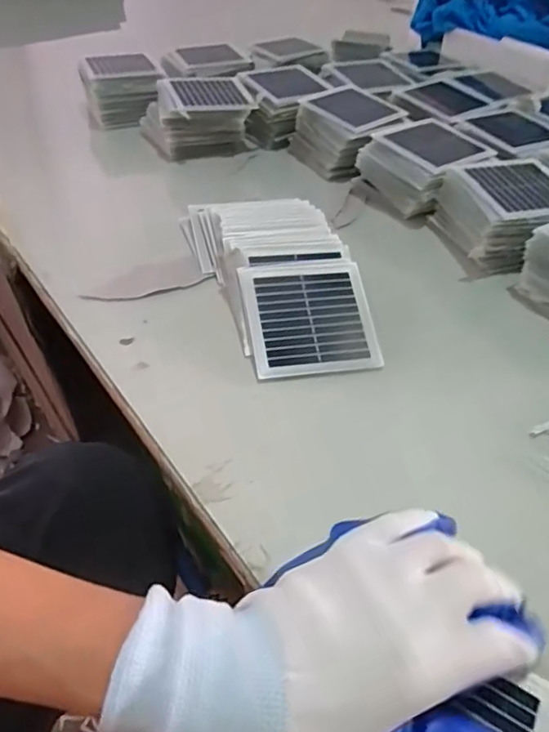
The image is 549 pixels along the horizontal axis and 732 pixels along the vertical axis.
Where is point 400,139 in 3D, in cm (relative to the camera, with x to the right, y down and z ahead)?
(13.3, -23.9, 60.9)

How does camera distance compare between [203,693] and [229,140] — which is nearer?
[203,693]

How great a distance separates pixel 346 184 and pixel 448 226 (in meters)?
0.13

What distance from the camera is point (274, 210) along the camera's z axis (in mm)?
538

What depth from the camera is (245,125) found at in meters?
0.70

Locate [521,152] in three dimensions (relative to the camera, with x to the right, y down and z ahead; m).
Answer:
(0.255, -0.221, 0.598)

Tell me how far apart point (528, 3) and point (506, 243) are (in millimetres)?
515

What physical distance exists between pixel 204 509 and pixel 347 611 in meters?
0.13

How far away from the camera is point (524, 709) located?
0.26 metres

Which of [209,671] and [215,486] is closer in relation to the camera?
[209,671]

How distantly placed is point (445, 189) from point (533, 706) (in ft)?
1.52

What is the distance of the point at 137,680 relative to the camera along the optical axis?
0.686 feet

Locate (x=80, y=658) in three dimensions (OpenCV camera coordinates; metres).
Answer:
(-0.072, 0.109, 0.216)

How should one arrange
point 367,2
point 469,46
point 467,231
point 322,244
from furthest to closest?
point 367,2 → point 469,46 → point 467,231 → point 322,244

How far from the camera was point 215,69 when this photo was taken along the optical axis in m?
0.76

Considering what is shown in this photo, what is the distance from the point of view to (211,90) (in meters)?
0.69

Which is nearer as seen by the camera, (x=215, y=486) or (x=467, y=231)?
(x=215, y=486)

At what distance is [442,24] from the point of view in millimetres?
861

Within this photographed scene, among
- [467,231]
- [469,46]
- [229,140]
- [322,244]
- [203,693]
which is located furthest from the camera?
[469,46]

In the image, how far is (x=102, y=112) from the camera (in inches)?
29.26

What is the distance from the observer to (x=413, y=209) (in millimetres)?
596

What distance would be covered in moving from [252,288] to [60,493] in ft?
0.66

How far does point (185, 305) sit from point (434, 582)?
31.5 centimetres
